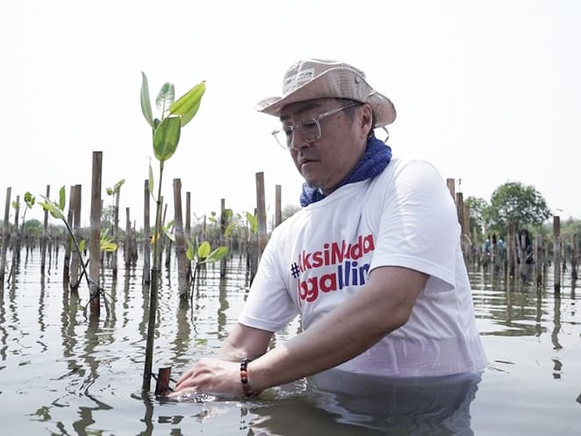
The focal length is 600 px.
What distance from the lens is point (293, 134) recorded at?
2.26 meters

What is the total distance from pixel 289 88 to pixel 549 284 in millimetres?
13088

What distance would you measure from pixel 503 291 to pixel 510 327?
5.52m

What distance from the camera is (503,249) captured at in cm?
2164

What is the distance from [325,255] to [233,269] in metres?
18.1

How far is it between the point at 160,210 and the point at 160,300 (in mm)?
6372

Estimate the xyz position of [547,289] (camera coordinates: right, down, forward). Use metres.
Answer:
(5.05, 1.41, 11.78)

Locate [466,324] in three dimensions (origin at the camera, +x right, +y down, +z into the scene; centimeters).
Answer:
(64, 39, 218)

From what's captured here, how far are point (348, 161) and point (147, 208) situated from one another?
394 inches

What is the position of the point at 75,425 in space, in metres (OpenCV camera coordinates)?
(-0.74, 0.71, 2.08)

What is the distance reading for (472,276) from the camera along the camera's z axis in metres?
16.9

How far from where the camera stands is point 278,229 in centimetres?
258

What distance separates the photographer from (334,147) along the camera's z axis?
222 centimetres

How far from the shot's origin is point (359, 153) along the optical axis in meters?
2.27

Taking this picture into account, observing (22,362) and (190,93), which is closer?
(190,93)

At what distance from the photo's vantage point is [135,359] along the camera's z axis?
361 centimetres

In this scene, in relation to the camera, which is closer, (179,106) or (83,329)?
(179,106)

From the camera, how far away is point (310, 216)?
2374 millimetres

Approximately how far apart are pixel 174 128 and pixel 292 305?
34.5 inches

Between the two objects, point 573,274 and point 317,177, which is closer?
point 317,177

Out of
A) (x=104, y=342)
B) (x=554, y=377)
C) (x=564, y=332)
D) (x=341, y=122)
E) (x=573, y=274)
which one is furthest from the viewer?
(x=573, y=274)

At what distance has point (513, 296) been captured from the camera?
9908 mm

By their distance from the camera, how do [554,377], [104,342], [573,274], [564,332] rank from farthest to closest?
1. [573,274]
2. [564,332]
3. [104,342]
4. [554,377]
